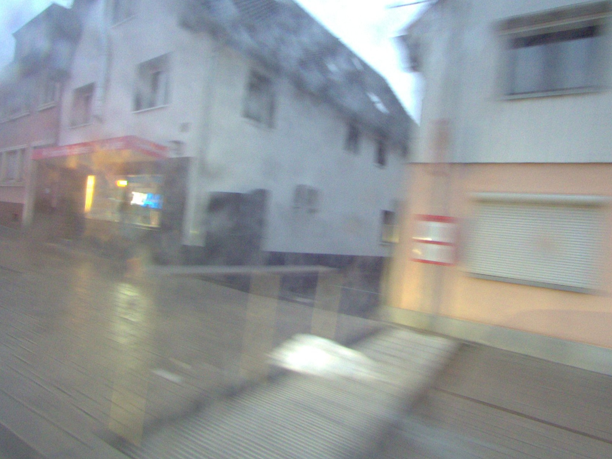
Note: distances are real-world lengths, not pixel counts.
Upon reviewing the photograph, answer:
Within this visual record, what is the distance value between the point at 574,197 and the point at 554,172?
1.54 ft

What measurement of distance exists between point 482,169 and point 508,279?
1.71 m

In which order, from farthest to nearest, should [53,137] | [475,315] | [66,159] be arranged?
1. [53,137]
2. [66,159]
3. [475,315]

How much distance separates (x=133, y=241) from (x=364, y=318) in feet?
30.9

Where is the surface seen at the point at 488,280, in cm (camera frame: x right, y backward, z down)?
(287, -589, 78)

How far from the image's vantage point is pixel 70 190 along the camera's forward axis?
43.7 feet

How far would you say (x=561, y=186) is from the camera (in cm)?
547

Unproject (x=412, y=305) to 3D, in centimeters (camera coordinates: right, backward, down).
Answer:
(185, -649, 127)

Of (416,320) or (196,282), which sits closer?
(416,320)

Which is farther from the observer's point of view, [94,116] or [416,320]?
[94,116]

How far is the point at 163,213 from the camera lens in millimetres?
9387

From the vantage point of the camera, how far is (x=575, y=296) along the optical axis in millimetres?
5266

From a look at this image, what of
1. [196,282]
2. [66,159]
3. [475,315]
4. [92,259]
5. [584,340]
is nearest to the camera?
[584,340]

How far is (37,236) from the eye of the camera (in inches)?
578

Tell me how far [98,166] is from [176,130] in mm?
4264

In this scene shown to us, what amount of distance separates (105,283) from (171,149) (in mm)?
3566

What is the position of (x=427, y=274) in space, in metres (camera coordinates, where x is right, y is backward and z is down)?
(2.06, -6.40, 0.75)

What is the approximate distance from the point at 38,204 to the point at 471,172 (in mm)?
16913

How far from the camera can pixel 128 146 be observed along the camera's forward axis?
28.7 feet

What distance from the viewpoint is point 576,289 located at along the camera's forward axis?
5.26 metres

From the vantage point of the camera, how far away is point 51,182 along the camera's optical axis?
15183 mm

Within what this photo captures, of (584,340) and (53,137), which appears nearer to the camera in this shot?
(584,340)

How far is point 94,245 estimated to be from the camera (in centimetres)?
1141
